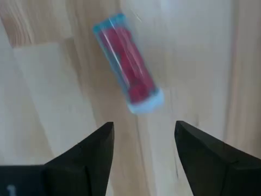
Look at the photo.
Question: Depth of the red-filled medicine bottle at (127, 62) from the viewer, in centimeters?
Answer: 12.4

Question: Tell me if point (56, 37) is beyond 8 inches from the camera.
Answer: No

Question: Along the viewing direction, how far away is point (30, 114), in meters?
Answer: 0.141

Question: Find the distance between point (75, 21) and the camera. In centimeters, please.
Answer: 11.8

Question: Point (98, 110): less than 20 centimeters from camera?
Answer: Yes

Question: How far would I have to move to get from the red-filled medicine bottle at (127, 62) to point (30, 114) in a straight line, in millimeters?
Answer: 90

